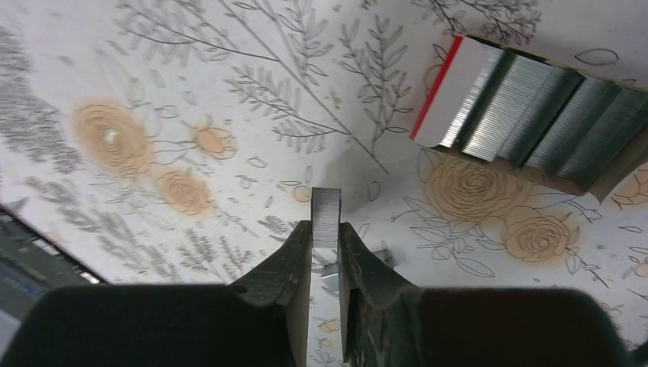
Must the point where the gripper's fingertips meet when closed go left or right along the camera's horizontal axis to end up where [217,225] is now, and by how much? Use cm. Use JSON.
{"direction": "left", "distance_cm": 5.9}

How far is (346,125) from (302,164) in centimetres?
2.8

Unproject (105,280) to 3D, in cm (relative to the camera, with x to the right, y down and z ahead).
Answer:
(-15.4, 6.5, 22.8)

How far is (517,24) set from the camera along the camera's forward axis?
10.6 centimetres

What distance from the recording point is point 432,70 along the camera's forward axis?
0.118 meters

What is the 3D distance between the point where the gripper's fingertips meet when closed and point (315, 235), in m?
0.006

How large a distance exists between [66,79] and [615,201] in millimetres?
240

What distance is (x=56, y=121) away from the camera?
0.161 meters

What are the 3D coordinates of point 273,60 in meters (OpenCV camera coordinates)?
(-0.021, -0.049, 0.126)

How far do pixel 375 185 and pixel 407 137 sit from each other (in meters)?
0.027

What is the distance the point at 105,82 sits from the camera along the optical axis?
14.5 cm

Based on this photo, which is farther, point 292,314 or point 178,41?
point 178,41

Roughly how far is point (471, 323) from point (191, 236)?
18.2cm

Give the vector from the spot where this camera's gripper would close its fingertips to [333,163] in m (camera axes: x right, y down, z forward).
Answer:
(0.004, -0.029, -0.004)

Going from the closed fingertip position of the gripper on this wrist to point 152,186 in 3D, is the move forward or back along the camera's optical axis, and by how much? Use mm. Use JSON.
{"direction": "forward", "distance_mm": 23}

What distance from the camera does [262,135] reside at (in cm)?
14.5

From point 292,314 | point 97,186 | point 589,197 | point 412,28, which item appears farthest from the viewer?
point 97,186

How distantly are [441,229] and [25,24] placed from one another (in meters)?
0.200

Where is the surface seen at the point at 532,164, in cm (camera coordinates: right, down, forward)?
(7.6, -0.8, 12.1)

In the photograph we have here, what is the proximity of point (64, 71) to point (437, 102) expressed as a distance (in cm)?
16.0

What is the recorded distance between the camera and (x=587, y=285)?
0.155 m

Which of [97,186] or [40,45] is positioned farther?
[97,186]

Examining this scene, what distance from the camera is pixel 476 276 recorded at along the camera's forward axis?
165 millimetres

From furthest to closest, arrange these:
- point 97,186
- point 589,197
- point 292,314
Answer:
point 97,186 > point 589,197 > point 292,314

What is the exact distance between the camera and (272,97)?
0.441ft

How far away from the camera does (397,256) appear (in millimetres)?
167
